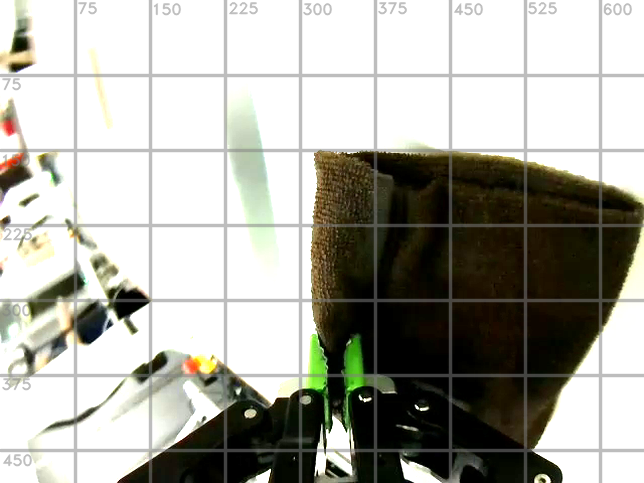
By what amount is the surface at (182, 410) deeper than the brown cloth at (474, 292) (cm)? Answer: 323
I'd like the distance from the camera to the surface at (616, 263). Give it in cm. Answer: 9
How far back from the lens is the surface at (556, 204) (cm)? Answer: 10
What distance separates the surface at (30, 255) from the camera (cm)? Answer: 230
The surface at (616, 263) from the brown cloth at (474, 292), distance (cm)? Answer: 5
